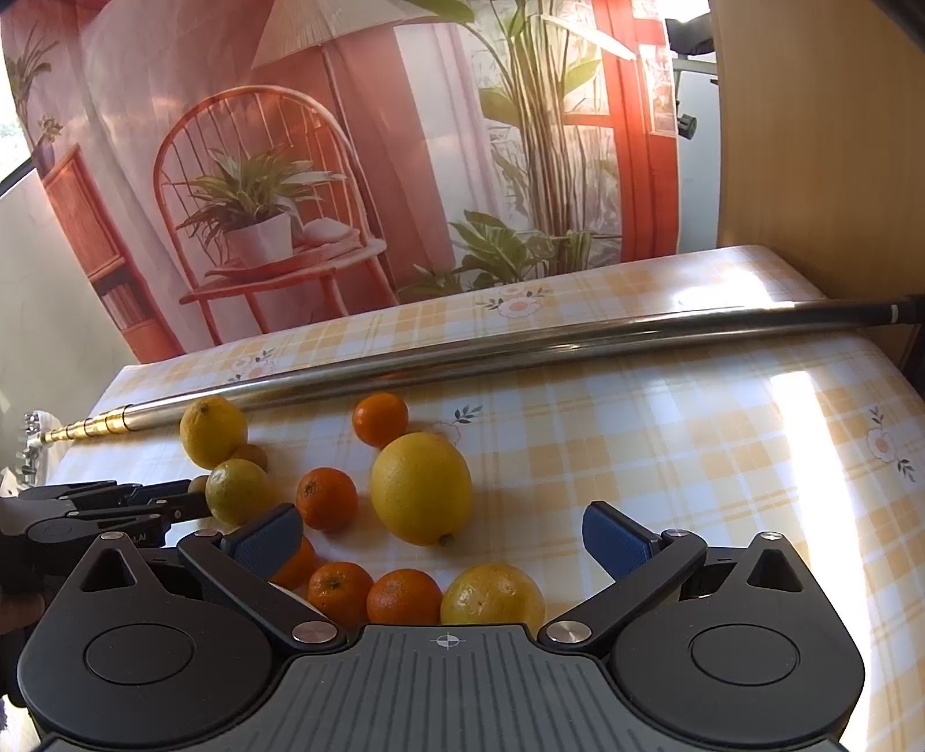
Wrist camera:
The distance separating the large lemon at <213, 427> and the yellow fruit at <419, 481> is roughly 17.4 cm.
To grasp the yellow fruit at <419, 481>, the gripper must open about 5.3 cm.
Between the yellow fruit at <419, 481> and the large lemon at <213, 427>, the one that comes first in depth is the yellow fruit.
